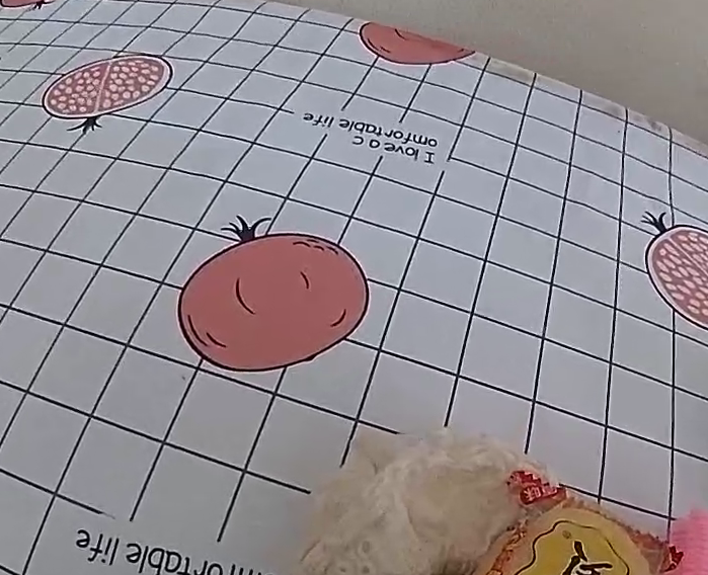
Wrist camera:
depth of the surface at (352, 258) 24.7 centimeters.
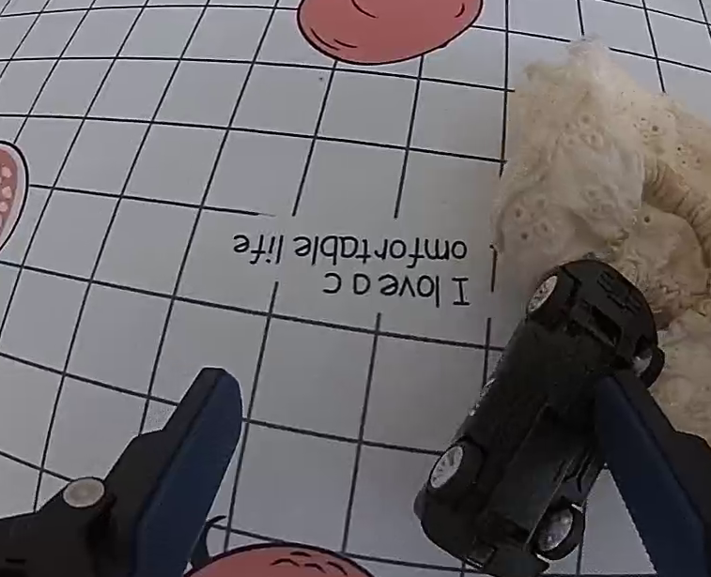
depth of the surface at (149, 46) 19.6 centimeters.
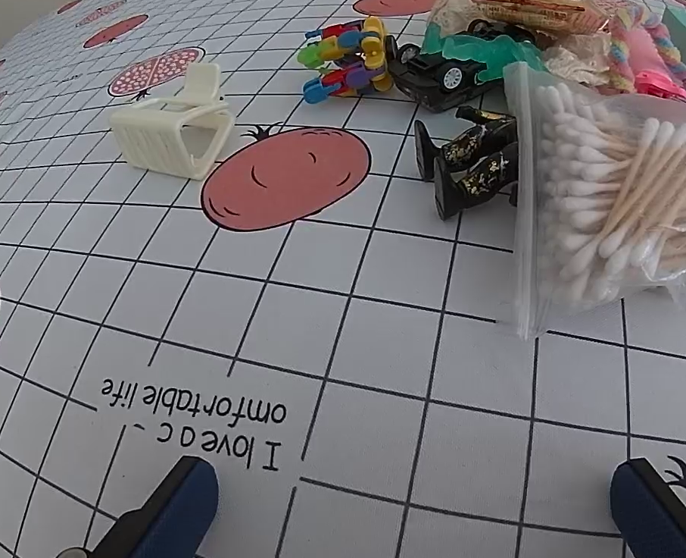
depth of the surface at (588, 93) 13.0 centimeters.
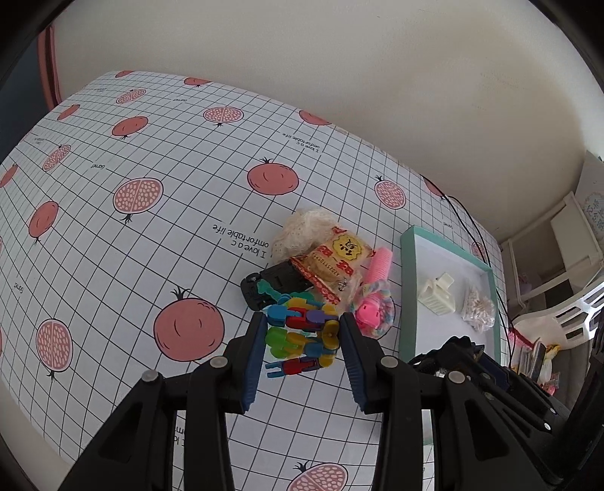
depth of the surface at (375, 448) 18.7 centimeters.
